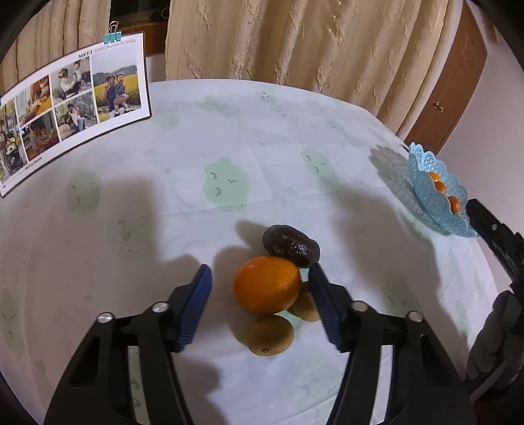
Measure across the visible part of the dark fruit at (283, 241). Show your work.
Physical span ≈ 4.1 cm
Endpoints: (263, 233), (319, 257)
Span in pixels = √((319 − 263)² + (257 − 233)²) = 61 px
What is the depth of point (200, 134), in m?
0.232
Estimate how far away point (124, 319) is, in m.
0.065
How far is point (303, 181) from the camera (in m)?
0.213
